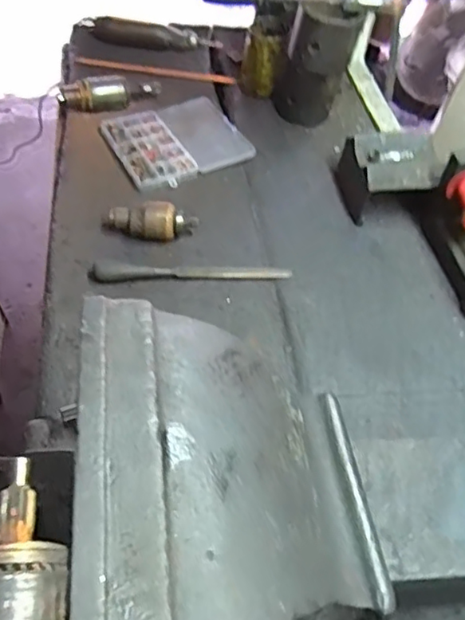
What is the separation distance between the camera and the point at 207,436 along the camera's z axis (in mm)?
348

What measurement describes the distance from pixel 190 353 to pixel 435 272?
20.92 inches

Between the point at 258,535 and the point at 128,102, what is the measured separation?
84.0cm

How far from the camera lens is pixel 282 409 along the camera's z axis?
0.412 metres

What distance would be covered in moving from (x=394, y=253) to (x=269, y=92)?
39.7 centimetres

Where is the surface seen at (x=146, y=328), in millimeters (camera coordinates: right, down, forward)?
(-55, 11, 373)

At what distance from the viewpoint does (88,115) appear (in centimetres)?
96.3

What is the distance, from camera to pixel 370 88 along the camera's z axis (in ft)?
3.445

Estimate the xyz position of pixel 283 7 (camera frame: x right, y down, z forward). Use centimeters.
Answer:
(8.8, -51.8, 98.0)

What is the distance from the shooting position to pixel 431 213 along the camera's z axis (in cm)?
85.4

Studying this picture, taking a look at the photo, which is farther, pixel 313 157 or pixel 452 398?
pixel 313 157

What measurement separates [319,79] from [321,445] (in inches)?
27.69

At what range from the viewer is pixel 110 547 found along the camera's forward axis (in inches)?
11.33

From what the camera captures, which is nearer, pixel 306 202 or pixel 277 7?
pixel 306 202

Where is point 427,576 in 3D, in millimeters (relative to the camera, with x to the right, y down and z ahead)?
(129, 177, 428)

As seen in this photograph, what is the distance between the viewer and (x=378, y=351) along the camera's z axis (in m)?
0.735

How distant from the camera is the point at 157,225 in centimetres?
77.7

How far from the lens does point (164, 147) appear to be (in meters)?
0.914

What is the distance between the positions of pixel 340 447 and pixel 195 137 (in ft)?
2.149

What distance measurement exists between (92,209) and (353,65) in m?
0.574

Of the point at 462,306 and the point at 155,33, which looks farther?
the point at 155,33

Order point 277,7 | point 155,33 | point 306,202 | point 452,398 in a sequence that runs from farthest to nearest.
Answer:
point 155,33
point 277,7
point 306,202
point 452,398

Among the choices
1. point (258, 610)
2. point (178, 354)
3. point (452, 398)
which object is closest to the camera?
point (258, 610)
